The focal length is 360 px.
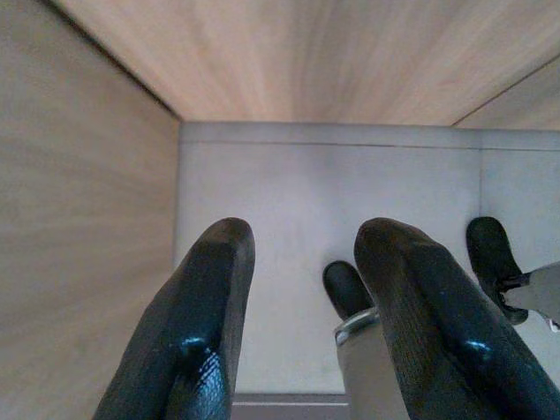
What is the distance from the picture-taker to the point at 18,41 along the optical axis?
288 mm

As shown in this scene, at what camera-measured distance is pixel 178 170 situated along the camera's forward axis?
27.36 inches

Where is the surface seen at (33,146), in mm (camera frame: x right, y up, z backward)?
(-213, 55, -309)

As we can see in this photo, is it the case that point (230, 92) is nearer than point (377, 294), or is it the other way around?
point (377, 294)

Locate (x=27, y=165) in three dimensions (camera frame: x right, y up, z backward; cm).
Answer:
(-21.5, 3.8, -30.5)

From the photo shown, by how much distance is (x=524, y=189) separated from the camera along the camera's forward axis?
679 millimetres

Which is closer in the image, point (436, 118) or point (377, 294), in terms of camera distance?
point (377, 294)

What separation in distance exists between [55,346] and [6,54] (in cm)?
26.8

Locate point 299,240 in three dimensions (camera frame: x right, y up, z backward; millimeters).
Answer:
(38, -58, -691)

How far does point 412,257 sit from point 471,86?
49.2 cm

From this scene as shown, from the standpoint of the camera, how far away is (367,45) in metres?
0.375

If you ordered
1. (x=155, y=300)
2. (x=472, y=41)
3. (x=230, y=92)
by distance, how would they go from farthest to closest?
(x=230, y=92), (x=472, y=41), (x=155, y=300)

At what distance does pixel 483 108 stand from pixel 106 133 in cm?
53.9

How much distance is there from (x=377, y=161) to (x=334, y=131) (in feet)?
0.332

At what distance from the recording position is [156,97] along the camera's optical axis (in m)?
0.560

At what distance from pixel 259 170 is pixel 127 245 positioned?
0.290 meters

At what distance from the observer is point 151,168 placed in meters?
0.560

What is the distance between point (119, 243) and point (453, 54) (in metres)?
0.462

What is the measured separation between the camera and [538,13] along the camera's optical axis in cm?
30.9

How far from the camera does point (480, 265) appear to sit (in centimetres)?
65.9

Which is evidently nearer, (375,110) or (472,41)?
(472,41)

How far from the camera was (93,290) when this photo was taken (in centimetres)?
41.5

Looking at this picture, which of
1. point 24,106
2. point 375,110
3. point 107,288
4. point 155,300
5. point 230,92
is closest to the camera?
point 155,300
